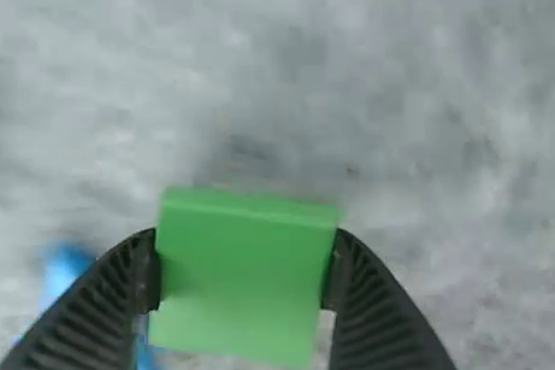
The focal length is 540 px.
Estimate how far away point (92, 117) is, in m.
0.128
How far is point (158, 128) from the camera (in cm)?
12.9
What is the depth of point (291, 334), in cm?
12.3
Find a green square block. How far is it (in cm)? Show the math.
Location: (243, 257)
Edge pixels: (161, 263), (321, 287)
Size in the image = √((321 - 161)² + (287 - 263)²) = 162 px
True size ≈ 3.6 cm
Depth = focal length · true size / size in the image = 540 · 3.6 / 162 = 12.0 cm
